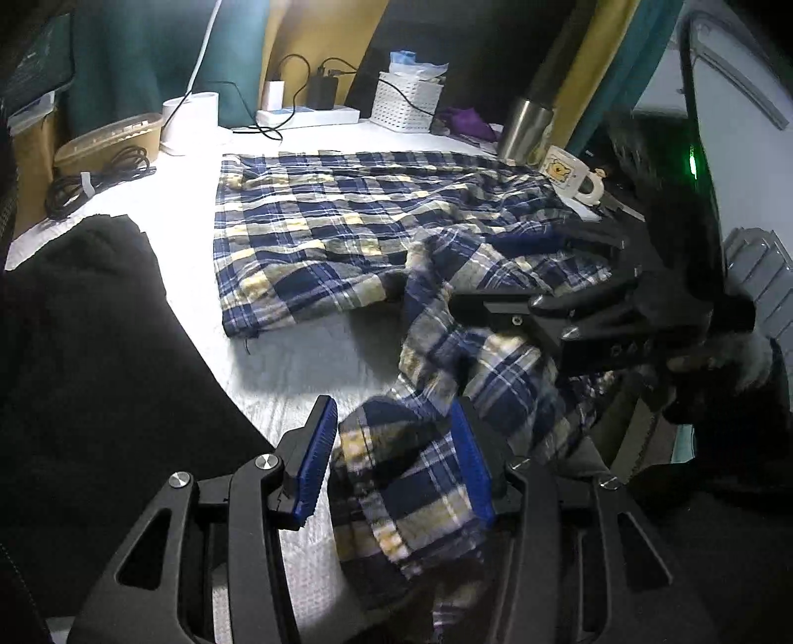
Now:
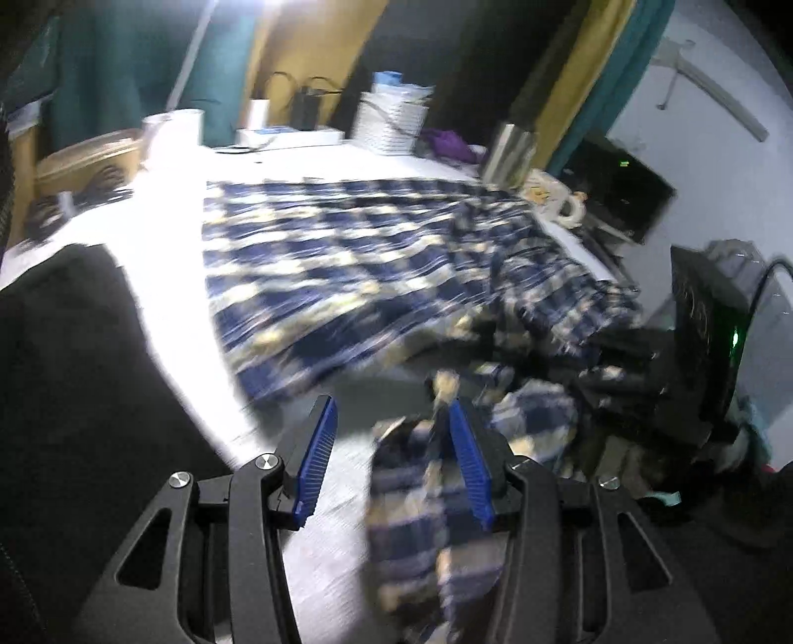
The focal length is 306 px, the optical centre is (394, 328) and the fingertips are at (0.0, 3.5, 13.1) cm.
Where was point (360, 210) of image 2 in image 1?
[373, 178]
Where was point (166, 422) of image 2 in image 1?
[174, 382]
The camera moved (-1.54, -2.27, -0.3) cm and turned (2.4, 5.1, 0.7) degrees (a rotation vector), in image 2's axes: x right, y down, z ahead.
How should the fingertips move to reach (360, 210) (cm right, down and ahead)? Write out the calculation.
Same point in image 1: (373, 178)
Lens distortion: too large to triangulate
Depth ≈ 30.6 cm
Right of the camera ≈ -3.6 cm
Down from the camera ≈ -12.5 cm
Offset = (right, down, depth) − fingertips = (-3.6, -12.5, 30.6) − (0.0, 3.5, 13.1) = (-3.6, -16.0, 17.5) cm
Between the fingers? no
